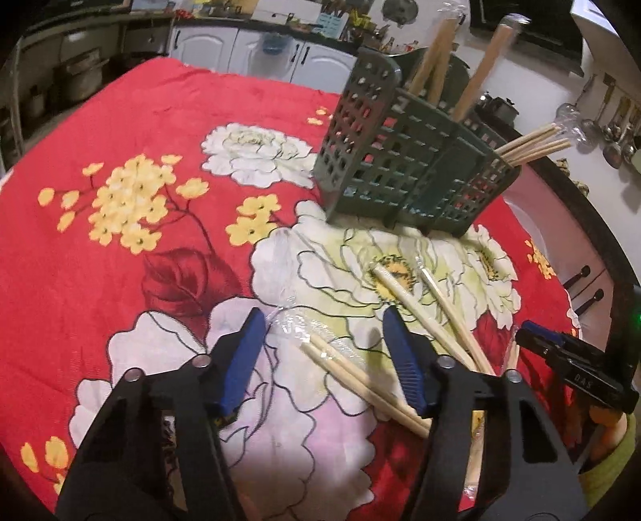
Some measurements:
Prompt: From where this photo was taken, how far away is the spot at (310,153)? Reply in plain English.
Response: Relative to the camera, the spot at (310,153) sits at a depth of 0.231 meters.

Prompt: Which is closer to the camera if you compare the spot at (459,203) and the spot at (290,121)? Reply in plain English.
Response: Out of the spot at (459,203) and the spot at (290,121), closest to the camera is the spot at (459,203).

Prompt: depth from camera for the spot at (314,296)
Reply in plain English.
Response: The z-distance from the camera to the spot at (314,296) is 0.132 meters.

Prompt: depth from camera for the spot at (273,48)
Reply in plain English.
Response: The range from the camera to the spot at (273,48) is 1.023 meters.

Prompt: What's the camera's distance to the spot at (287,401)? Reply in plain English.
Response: The photo places the spot at (287,401) at a depth of 0.092 meters.

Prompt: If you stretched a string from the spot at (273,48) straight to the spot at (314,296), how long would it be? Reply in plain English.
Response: The straight-line distance between the spot at (273,48) and the spot at (314,296) is 1.519 meters.

